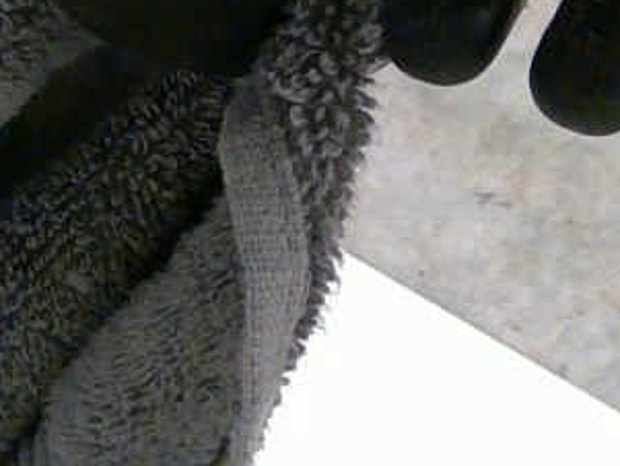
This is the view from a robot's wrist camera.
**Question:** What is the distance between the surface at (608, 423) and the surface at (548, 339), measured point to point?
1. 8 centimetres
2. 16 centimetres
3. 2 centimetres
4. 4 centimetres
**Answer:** 1.

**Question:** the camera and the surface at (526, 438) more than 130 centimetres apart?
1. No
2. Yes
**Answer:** 1.

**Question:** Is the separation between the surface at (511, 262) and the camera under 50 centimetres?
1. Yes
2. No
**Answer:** 2.

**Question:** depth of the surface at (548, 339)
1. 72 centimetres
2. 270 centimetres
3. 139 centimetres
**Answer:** 1.

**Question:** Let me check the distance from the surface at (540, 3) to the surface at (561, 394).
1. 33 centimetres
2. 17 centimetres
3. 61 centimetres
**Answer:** 1.

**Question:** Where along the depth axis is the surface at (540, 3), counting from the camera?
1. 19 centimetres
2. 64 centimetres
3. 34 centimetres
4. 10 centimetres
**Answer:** 2.

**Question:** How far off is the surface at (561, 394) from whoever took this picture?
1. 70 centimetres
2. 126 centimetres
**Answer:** 1.

